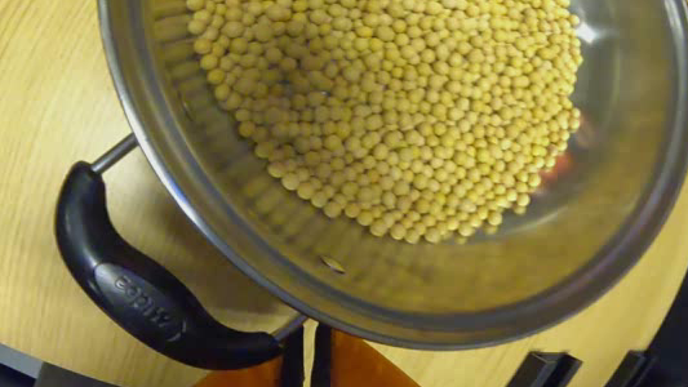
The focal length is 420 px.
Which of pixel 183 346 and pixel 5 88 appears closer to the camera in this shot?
pixel 183 346

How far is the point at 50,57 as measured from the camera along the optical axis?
12.5cm

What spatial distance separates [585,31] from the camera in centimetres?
18.1

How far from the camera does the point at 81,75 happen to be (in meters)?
0.131

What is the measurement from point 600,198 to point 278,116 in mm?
151

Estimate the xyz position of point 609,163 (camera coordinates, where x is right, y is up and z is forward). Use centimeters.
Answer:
(13.1, 1.4, 17.2)

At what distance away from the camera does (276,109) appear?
0.493 ft

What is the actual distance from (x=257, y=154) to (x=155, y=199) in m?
0.047

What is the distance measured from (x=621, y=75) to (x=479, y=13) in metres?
0.089

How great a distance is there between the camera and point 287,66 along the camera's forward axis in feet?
0.486

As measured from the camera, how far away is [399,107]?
0.530 feet

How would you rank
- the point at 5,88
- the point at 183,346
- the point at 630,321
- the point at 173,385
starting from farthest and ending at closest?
1. the point at 630,321
2. the point at 173,385
3. the point at 5,88
4. the point at 183,346

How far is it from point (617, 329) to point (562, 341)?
0.252ft

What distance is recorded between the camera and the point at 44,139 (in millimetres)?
132

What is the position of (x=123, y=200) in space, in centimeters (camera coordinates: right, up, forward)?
(-8.8, -0.5, 14.8)

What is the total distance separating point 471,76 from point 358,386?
0.143m

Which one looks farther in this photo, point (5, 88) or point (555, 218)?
point (555, 218)

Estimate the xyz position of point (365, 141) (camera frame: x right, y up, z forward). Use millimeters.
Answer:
(9, 23, 159)

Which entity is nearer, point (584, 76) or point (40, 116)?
point (40, 116)

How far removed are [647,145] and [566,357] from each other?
0.162m

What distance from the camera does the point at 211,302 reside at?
0.551ft

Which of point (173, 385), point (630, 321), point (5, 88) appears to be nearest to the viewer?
point (5, 88)

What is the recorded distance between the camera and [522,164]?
18.1cm
